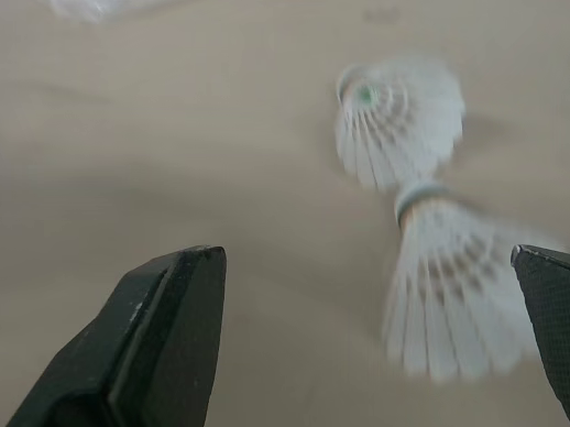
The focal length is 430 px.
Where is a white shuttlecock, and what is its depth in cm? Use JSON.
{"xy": [403, 107], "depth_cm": 24.8}
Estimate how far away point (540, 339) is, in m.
0.091
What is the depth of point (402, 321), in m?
0.174
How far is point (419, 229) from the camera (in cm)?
19.1
